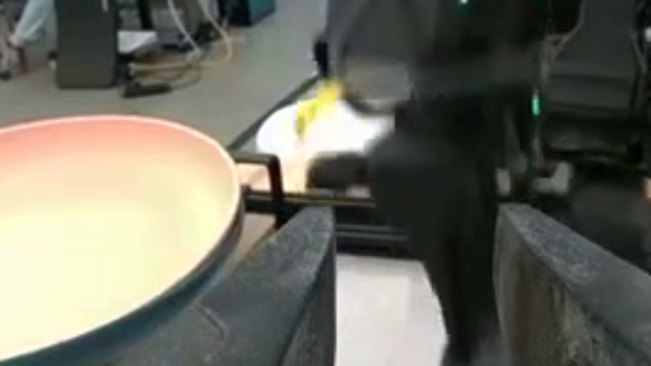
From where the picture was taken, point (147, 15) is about 409.0 cm away.
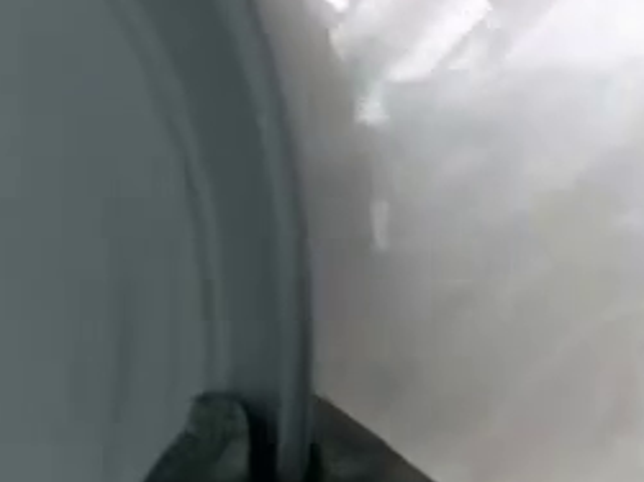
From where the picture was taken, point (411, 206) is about 10.1 cm away.
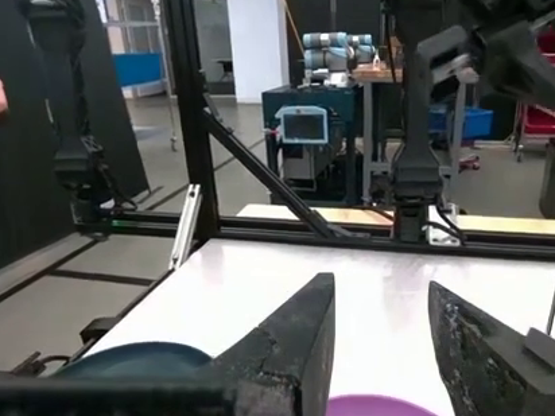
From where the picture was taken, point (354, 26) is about 386.1 cm away.
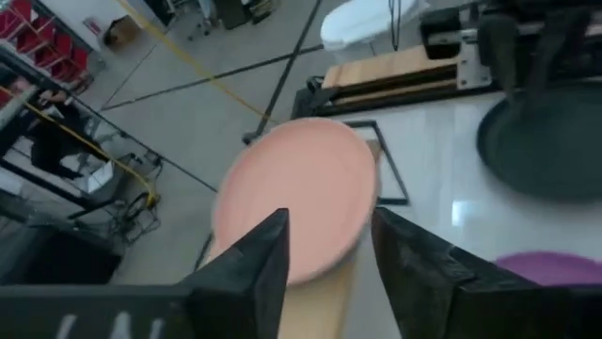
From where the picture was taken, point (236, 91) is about 265.0 cm away.
